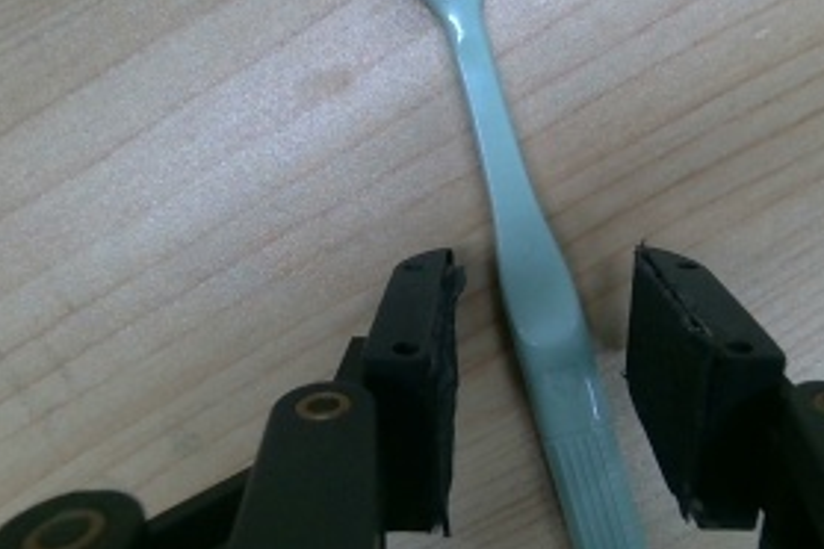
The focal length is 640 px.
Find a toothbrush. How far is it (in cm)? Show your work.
Pixel: (601, 515)
Edges: (500, 272), (560, 255)
Apparent size = √((560 - 500)² + (272 - 255)²) = 62 px
Physical size ≈ 1.0 cm
Distance = focal length × physical size / apparent size = 640 × 1.0 / 62 = 10.3 cm
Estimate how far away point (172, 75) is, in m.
0.106
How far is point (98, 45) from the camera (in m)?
0.105
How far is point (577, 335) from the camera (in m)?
0.108
